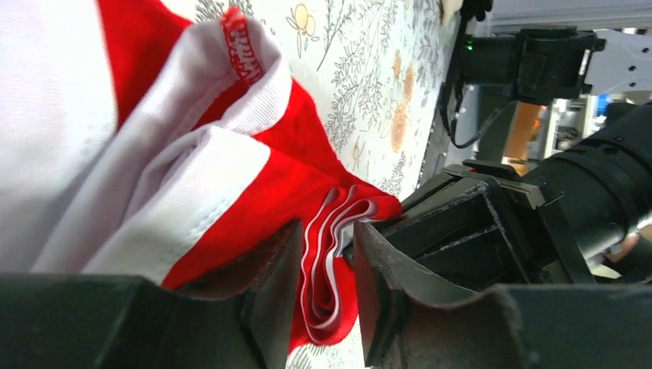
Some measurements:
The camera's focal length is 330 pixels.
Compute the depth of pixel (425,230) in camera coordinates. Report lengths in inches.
6.9 inches
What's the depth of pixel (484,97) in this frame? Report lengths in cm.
81.5 centimeters
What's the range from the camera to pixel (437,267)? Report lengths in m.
0.180 meters
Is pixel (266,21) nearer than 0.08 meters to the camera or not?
No
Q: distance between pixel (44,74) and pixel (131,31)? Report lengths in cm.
2.2 centimeters
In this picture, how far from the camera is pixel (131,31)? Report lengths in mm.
81 millimeters
